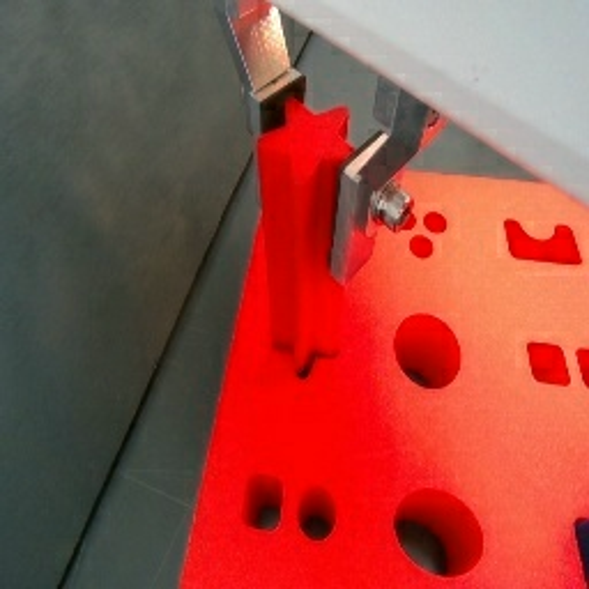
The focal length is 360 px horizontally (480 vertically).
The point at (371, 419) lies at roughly 7 inches from the camera.
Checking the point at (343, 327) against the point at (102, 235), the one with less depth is the point at (343, 327).
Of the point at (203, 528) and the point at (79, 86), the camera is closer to the point at (203, 528).
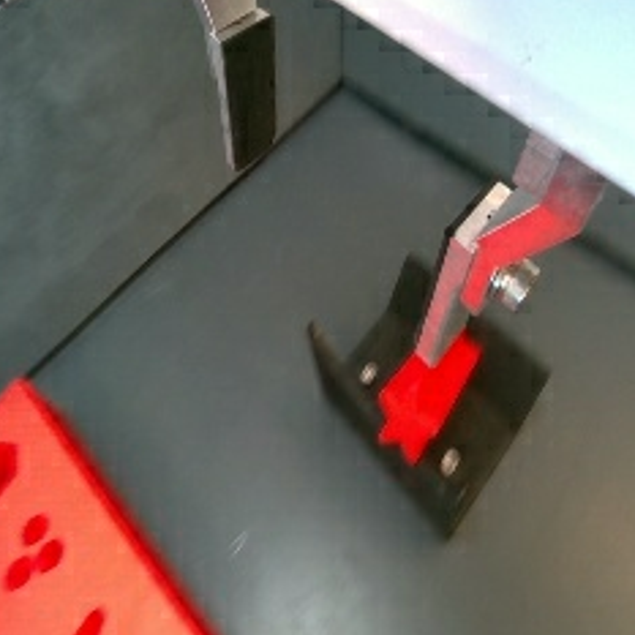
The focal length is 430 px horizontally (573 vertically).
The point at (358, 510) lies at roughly 12 inches from the camera.
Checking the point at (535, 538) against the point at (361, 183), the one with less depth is the point at (535, 538).
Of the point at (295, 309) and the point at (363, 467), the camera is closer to the point at (363, 467).
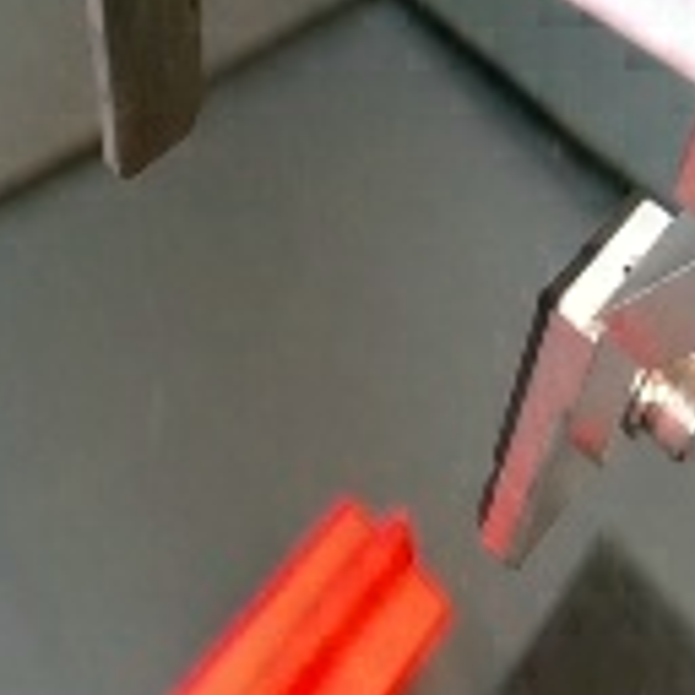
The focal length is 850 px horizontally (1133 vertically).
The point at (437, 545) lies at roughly 10 inches from the camera.
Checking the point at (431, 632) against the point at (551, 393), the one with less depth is the point at (551, 393).
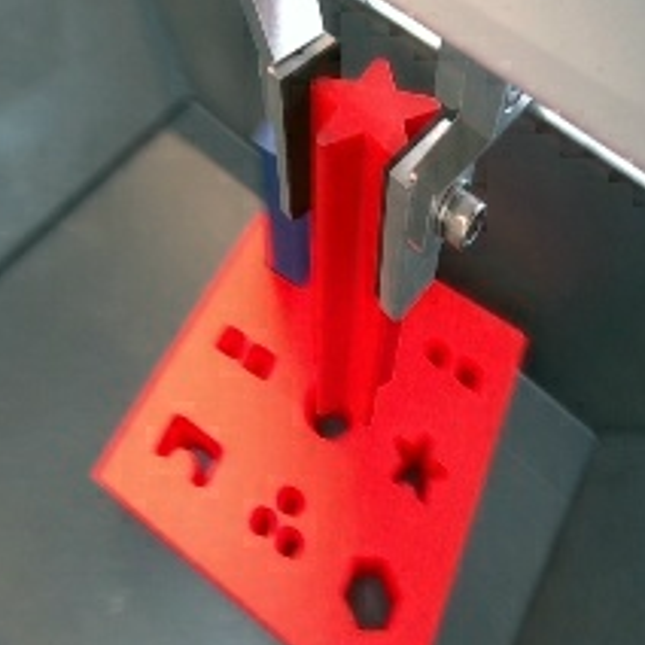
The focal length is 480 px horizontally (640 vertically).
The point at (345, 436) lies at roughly 13 inches from the camera.
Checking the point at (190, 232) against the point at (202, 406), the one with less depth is the point at (202, 406).
